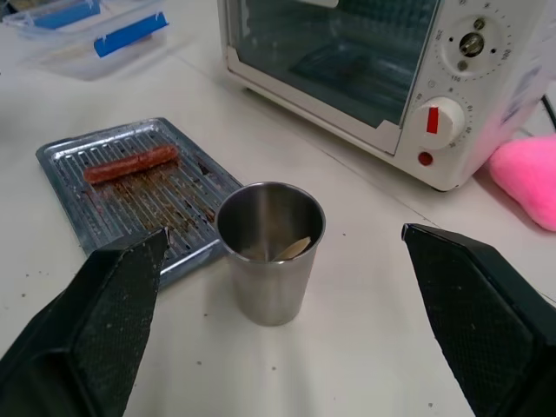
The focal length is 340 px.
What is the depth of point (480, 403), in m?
0.07
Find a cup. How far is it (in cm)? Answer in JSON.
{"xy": [265, 216], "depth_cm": 24.3}
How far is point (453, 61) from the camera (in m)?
0.27
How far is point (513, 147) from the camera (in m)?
0.33
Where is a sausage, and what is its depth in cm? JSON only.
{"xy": [137, 162], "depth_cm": 34.9}
